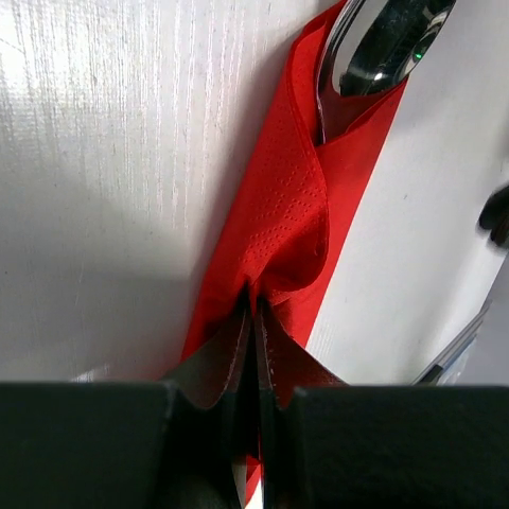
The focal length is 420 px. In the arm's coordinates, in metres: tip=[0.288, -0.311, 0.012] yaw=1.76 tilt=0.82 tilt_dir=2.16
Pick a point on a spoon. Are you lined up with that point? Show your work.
Spoon: at (382, 44)
Spot straight below the gripper: (228, 302)
Error right in the image ~ 0.048 m
Error up in the image ~ 0.081 m
Image right, in the arm's axes = (cos(yaw), sin(yaw)) = (cos(1.76), sin(1.76)) = (-0.188, 0.982)
Image up, in the arm's axes = (-sin(yaw), cos(yaw)) = (-0.982, -0.188)
Move = error right * image right + error up * image up = 0.048 * (-0.188, 0.982) + 0.081 * (-0.982, -0.188) = (-0.089, 0.032) m
Target = tip + move = (0.288, -0.311) + (-0.089, 0.032) = (0.199, -0.279) m
Distance to move = sqrt((-0.089)**2 + 0.032**2) = 0.095 m
Lined up (within 0.02 m)? 0.095 >= 0.02, so no
